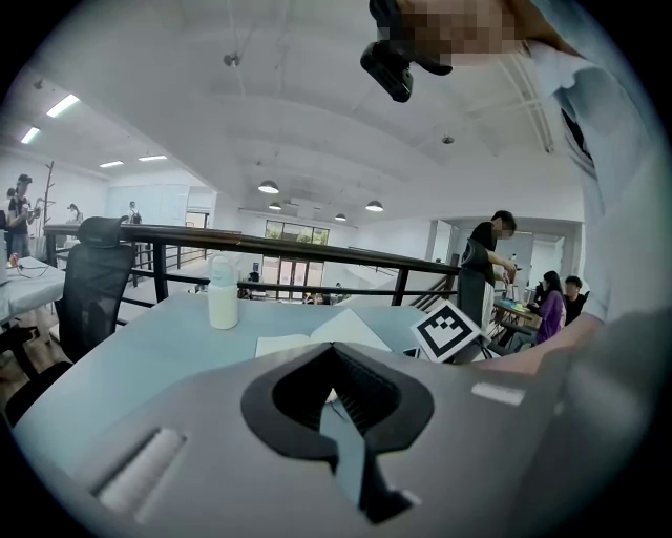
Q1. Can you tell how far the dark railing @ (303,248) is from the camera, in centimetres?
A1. 73.9 cm

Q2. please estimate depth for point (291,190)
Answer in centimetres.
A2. 569.3 cm

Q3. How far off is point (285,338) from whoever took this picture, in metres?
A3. 0.399 m

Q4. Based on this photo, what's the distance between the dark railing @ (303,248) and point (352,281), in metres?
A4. 5.627 m

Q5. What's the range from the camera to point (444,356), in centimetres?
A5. 13.7 cm

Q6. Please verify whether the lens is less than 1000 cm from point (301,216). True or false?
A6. true

